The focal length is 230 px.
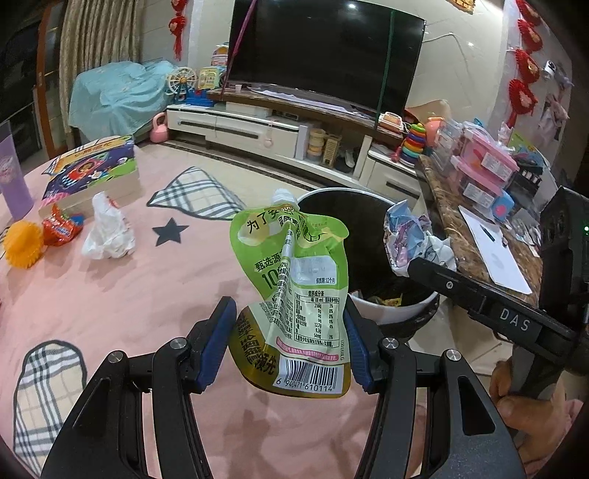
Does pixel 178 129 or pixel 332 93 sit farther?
pixel 178 129

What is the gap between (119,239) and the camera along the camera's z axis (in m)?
0.187

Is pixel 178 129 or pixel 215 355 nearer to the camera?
pixel 215 355

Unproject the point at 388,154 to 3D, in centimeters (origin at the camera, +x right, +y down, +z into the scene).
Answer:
(55.7, -47.2, 105.5)

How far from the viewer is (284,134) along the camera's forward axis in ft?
3.953

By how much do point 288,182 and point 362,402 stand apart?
125.3 cm

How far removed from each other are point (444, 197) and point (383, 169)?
2.045 ft

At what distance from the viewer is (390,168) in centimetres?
104.2

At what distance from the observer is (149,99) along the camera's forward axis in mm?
1231

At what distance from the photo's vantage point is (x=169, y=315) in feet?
0.574

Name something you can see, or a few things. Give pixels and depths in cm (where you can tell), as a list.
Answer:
- flattened green spouted drink pouch (294, 279): 10.7 cm
- white cabinet (235, 126): 129.0 cm
- dark television (324, 52): 93.6 cm
- bin (391, 314): 17.6 cm
- pink kettlebell (159, 129): 145.9 cm
- teal-covered seat (114, 96)

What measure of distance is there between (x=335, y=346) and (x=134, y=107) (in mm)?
1870

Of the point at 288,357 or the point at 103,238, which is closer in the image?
the point at 288,357

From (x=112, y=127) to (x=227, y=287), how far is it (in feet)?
5.723

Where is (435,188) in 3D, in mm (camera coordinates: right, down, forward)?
(443, -161, 544)

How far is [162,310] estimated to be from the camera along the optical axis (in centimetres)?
17.7

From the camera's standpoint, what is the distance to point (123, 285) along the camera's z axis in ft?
0.605

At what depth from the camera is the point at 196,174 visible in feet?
1.132
